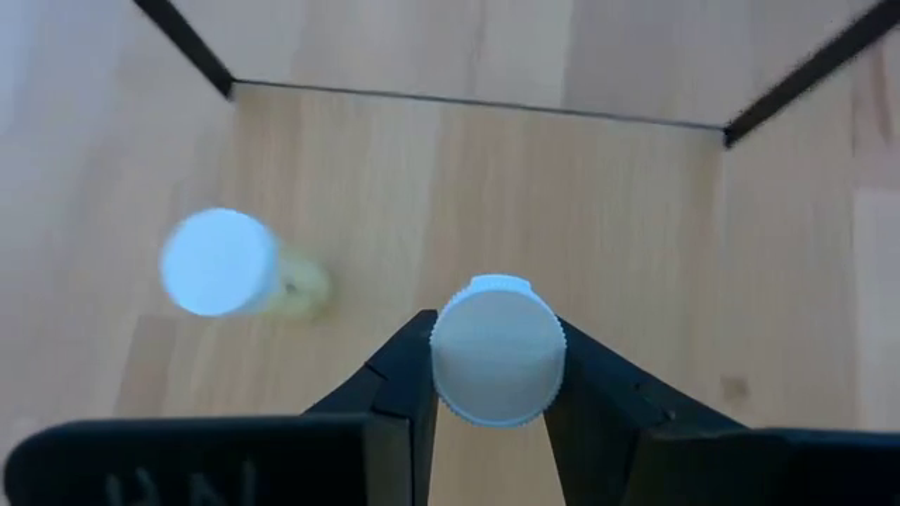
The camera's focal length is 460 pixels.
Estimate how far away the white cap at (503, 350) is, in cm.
8.7
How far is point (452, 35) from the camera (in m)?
0.241
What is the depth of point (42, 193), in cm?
23.4
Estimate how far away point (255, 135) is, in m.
0.185
